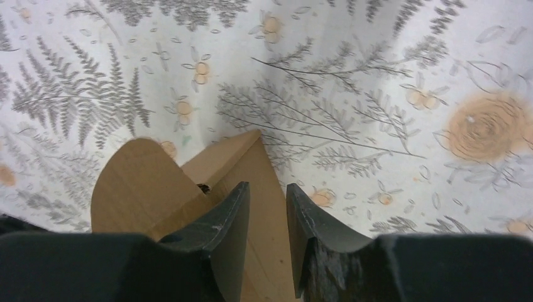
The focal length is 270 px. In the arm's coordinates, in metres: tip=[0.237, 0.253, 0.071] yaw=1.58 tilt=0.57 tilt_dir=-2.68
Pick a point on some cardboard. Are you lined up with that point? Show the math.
Cardboard: at (150, 199)
Going straight down, the gripper lands at: (291, 147)
Error right in the image ≈ -0.049 m
Error up in the image ≈ 0.002 m
Image right, in the arm's axes = (cos(yaw), sin(yaw)) = (cos(1.58), sin(1.58)) = (-0.009, 1.000)
Image up, in the arm's axes = (-sin(yaw), cos(yaw)) = (-1.000, -0.009)
Move = error right × image right + error up × image up = -0.049 × (-0.009, 1.000) + 0.002 × (-1.000, -0.009) = (-0.002, -0.049) m
New position = tip + move = (0.237, 0.253) + (-0.002, -0.049) = (0.235, 0.204) m
Distance to move = √((-0.002)² + (-0.049)²) = 0.049 m
Lined up (within 0.02 m)? 0.049 ≥ 0.02, so no
